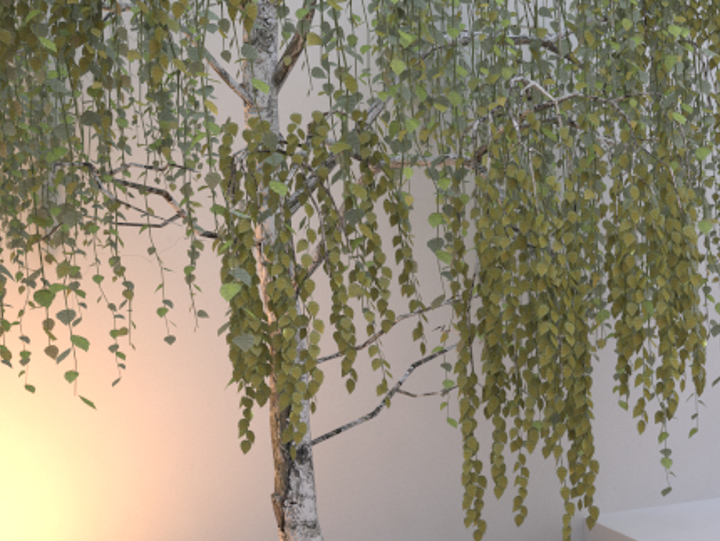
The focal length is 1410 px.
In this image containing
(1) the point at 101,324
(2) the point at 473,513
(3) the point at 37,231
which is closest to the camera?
(2) the point at 473,513

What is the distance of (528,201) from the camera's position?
7.87 ft

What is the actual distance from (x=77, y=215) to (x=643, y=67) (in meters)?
1.08

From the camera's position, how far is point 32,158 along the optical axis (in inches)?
146

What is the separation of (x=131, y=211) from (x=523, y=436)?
3.72 ft

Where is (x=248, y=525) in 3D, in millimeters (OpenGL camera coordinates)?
(-275, -653, -3797)

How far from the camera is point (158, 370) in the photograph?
12.3 ft

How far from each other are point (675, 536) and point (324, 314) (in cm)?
108

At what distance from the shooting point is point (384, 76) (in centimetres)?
260

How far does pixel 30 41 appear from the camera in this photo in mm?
2382

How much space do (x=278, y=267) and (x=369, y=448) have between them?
157 centimetres

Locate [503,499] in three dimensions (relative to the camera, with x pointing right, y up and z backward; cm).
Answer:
(38, -63, -392)

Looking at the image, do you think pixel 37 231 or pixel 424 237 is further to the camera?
pixel 424 237

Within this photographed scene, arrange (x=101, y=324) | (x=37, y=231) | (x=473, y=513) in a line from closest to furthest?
(x=473, y=513)
(x=37, y=231)
(x=101, y=324)

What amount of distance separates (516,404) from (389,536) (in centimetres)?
154

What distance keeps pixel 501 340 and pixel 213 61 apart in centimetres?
105

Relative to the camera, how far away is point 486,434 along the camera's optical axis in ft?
12.8

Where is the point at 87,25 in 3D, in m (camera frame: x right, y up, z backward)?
(-0.38, 0.34, -2.31)

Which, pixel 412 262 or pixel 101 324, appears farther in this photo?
pixel 101 324

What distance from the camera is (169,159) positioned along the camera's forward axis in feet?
9.09

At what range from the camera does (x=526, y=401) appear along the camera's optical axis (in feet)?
7.92

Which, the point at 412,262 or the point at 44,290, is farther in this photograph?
the point at 44,290

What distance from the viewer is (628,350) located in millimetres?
2287
